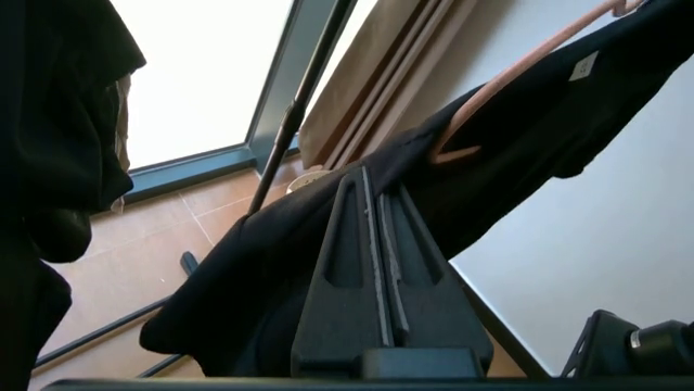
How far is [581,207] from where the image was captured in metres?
1.15

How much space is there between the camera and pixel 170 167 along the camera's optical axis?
4.425 ft

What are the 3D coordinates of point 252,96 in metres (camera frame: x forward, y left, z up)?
(1.469, 0.381, 0.414)

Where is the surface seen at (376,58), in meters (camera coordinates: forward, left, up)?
(1.254, -0.121, 0.490)

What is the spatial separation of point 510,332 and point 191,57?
1.64 meters

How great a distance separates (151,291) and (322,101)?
36.18 inches

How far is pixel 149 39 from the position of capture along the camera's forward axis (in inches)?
41.17

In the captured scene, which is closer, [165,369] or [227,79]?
[165,369]

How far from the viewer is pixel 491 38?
4.069 feet

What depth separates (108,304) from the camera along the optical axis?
100.5 cm

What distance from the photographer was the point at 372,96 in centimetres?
136.0

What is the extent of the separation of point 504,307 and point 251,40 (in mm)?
1463

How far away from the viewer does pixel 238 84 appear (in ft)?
4.52

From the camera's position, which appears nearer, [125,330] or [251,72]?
[125,330]

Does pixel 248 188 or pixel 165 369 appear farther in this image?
pixel 248 188

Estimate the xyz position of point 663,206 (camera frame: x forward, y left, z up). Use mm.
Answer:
(1006, -934, -36)

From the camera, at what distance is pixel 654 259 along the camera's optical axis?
41.64 inches

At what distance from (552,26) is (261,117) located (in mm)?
1094

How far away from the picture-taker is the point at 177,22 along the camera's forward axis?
105.8cm

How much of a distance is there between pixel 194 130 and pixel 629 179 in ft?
4.97

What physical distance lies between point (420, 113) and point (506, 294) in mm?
835
